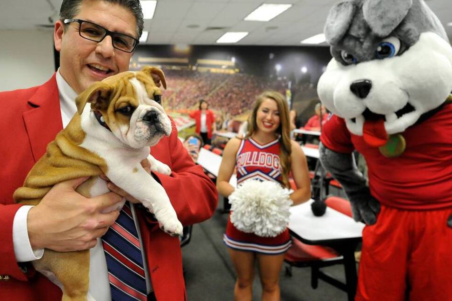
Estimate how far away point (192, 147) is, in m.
3.882
